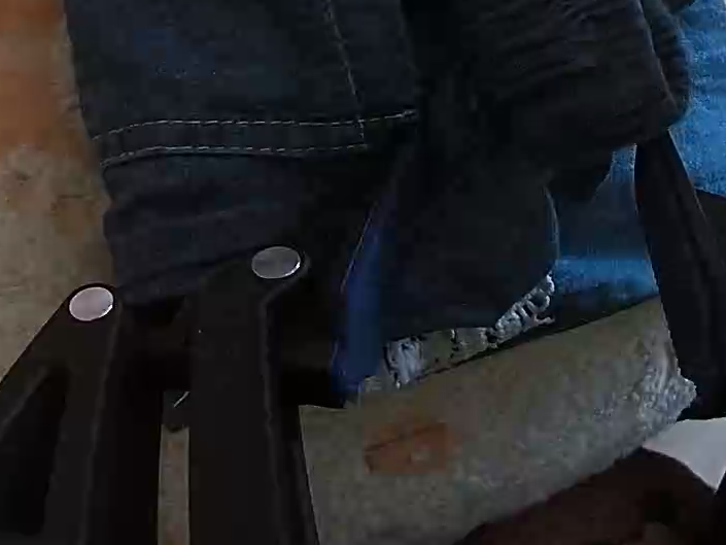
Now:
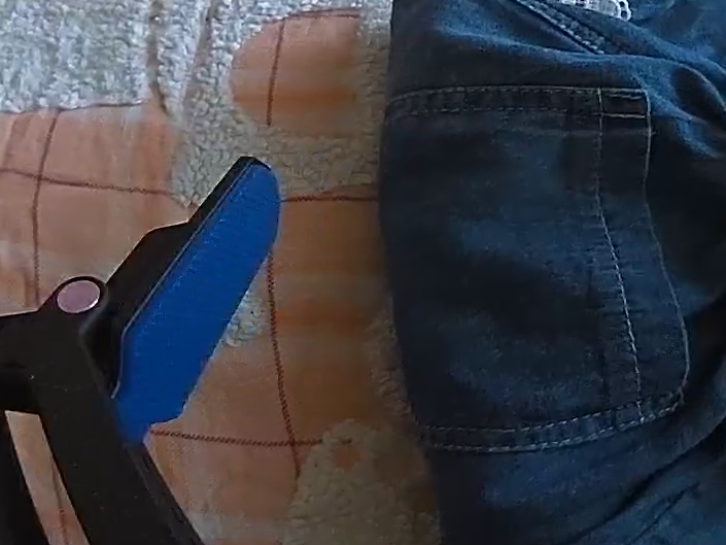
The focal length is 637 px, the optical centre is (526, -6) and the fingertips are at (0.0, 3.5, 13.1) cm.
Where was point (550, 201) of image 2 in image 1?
out of view
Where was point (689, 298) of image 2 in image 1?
out of view
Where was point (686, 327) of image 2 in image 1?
[403, 10]
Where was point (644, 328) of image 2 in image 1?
[348, 5]
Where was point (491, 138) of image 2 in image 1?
out of view
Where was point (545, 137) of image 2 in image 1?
out of view
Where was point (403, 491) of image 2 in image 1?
[86, 250]
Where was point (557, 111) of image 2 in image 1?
out of view
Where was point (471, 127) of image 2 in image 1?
out of view
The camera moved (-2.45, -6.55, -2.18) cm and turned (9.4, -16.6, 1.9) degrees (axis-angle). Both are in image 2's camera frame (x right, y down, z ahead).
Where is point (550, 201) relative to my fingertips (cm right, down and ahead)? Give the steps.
Match in image 1: out of view, so can't triangulate
Depth ≈ 15.8 cm
Right of the camera ≈ 0.6 cm
Down from the camera ≈ 5.3 cm
Offset = (right, down, depth) - fingertips = (0.6, 5.3, 15.8) - (0.0, 3.5, 13.1) = (0.6, 1.8, 2.7) cm
Between the fingers? no
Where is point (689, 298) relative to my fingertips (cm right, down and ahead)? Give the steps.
Match in image 1: out of view, so can't triangulate
Depth ≈ 14.6 cm
Right of the camera ≈ 4.2 cm
Down from the camera ≈ 7.8 cm
Offset = (right, down, depth) - fingertips = (4.2, 7.8, 14.6) - (0.0, 3.5, 13.1) = (4.2, 4.3, 1.5) cm
Between the fingers? no
